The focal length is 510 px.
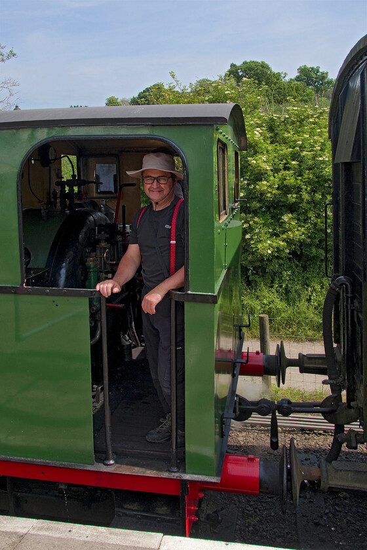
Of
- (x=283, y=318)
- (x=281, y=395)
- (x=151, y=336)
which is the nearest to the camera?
(x=151, y=336)

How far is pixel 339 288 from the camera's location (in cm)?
356

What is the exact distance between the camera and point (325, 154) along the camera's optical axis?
9109mm

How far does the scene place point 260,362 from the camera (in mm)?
5078

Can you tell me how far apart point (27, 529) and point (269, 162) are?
26.2ft

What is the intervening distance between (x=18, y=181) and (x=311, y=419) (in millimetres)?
3901

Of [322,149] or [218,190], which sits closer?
[218,190]

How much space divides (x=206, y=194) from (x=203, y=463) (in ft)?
5.00

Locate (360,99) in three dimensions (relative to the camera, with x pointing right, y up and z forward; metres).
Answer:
(1.03, 1.02, 2.99)

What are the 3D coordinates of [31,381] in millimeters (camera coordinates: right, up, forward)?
(-917, -644, 3111)

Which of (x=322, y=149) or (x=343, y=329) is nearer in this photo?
(x=343, y=329)

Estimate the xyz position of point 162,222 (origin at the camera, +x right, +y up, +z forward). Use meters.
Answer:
(-0.13, 0.33, 3.20)

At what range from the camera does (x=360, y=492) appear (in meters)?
3.22

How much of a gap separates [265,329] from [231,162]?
2.62m

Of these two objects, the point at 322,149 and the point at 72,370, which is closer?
the point at 72,370

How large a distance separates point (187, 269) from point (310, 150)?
282 inches

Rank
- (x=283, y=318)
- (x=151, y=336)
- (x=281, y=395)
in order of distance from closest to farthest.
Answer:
1. (x=151, y=336)
2. (x=281, y=395)
3. (x=283, y=318)

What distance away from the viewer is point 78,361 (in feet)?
9.91

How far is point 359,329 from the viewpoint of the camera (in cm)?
329

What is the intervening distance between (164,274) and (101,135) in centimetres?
91

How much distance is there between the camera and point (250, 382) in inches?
247

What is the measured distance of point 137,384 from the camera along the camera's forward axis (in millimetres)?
4410

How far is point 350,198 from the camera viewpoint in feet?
12.4
